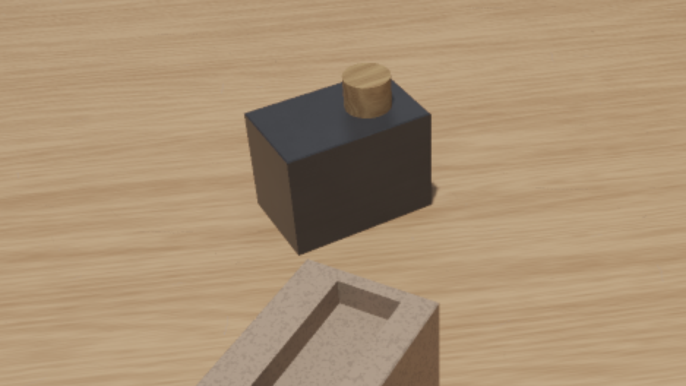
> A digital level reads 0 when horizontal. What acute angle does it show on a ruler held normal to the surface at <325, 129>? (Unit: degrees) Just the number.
90
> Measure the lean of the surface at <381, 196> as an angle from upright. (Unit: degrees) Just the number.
0
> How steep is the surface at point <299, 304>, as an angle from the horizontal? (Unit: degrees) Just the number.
0
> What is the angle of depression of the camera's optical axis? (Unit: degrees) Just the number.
37
